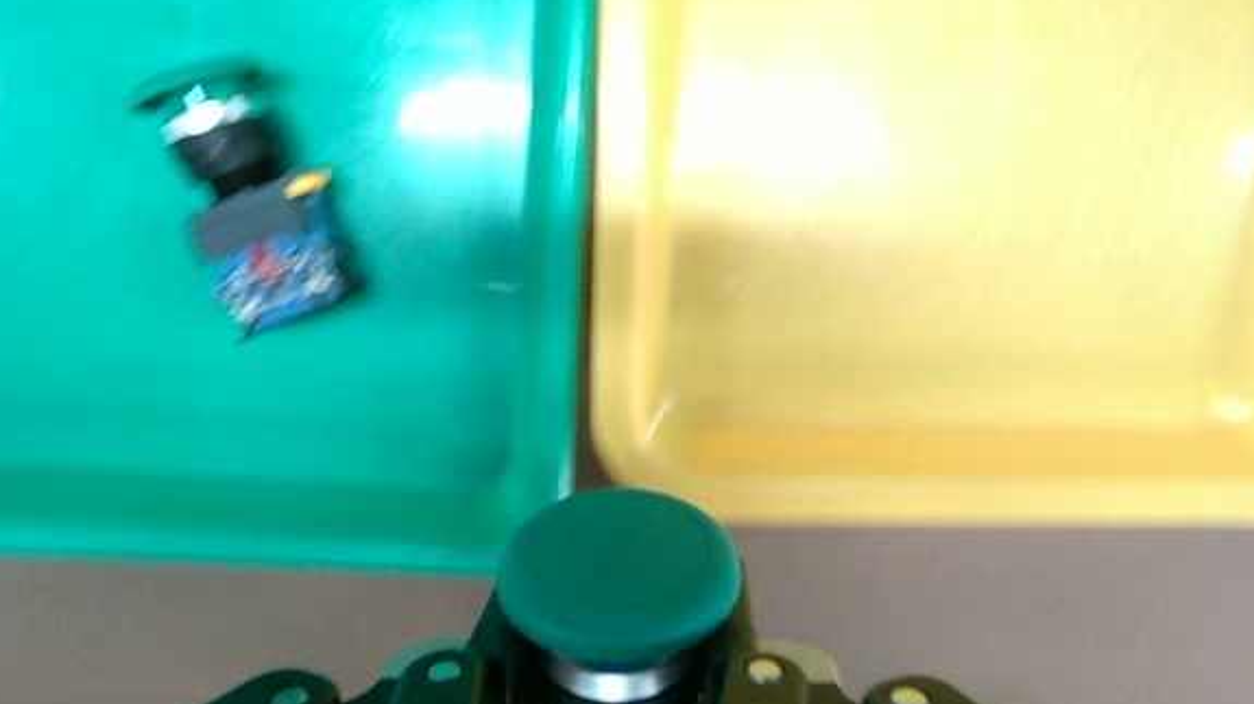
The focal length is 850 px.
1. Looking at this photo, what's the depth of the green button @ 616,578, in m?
0.125 metres
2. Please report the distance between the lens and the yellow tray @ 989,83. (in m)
0.282 metres
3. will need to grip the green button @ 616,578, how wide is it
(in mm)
37 millimetres
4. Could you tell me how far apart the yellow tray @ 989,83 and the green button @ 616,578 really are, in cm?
22.5 centimetres
